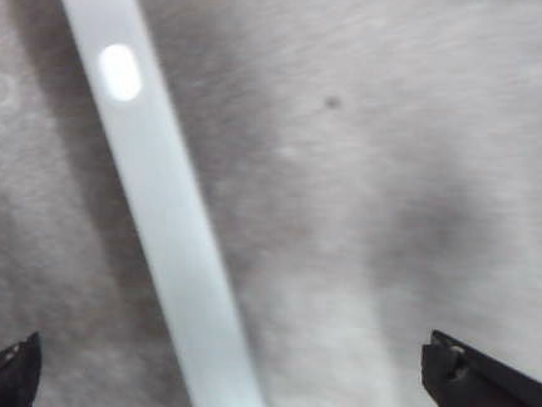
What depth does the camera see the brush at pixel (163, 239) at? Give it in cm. about 15.3 cm
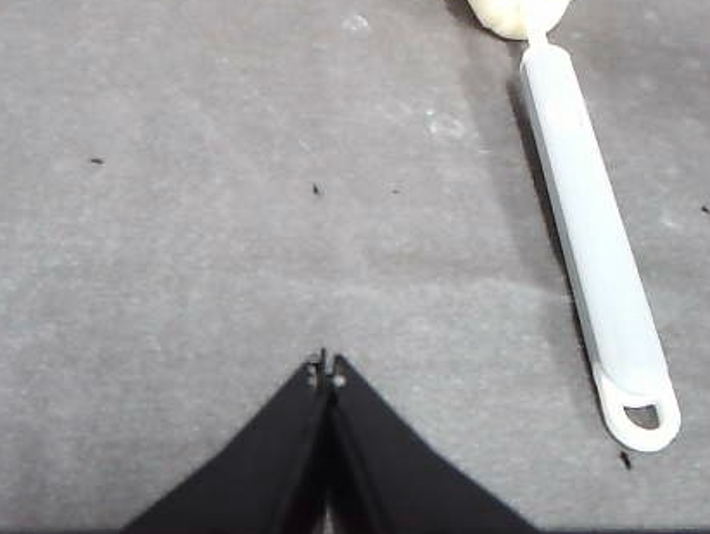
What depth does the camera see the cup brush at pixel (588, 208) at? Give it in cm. about 25.9 cm
